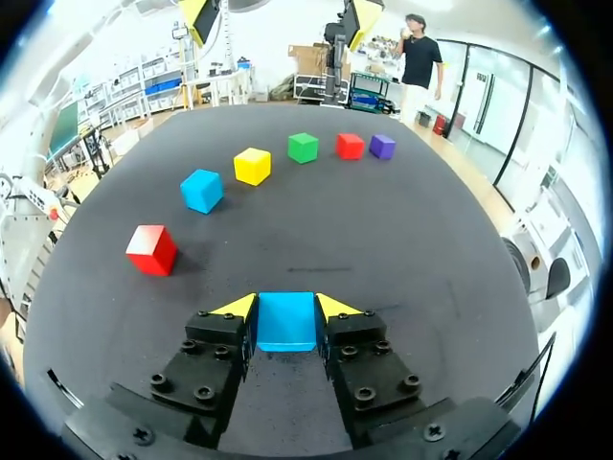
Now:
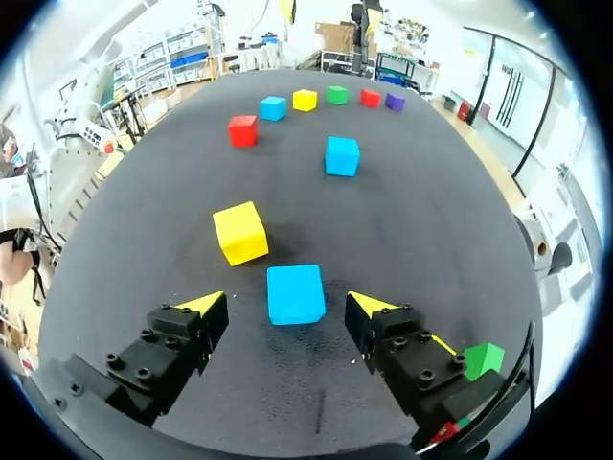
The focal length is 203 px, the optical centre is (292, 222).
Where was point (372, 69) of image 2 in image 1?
[345, 91]
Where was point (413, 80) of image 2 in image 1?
[387, 99]
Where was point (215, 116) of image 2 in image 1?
[139, 197]
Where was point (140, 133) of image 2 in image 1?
[105, 171]
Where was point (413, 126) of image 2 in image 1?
[410, 188]
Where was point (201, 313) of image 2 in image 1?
on the gripper
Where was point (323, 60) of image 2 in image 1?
[296, 85]
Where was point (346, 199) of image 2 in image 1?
[306, 395]
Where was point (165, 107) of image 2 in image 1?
[136, 138]
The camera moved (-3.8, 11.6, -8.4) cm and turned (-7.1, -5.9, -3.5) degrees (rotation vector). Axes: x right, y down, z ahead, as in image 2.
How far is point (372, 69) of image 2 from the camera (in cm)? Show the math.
Same point in image 1: (345, 91)
Lens distortion: too large to triangulate
Depth ≈ 273.2 cm
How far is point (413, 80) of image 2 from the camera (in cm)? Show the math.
Same point in image 1: (387, 99)
Lens distortion: too large to triangulate
Depth ≈ 287.7 cm
